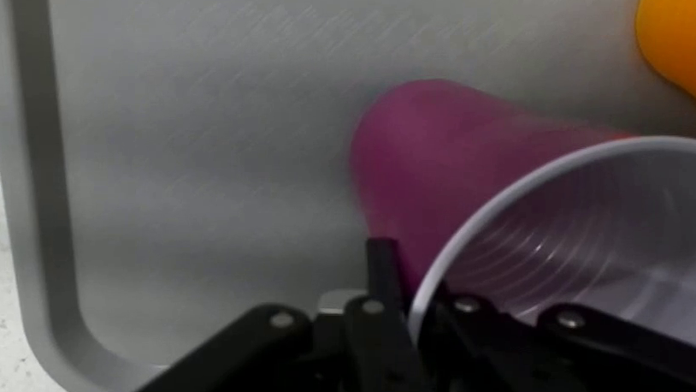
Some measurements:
| distance from camera to the spot at column 8, row 262 | 25.8cm. |
| the spot at column 60, row 127 camera distance | 23.4cm. |
| the spot at column 73, row 114 camera depth | 23.3cm. |
| estimated 3D distance, the spot at column 8, row 262 to the spot at column 245, row 274 | 10.4cm. |
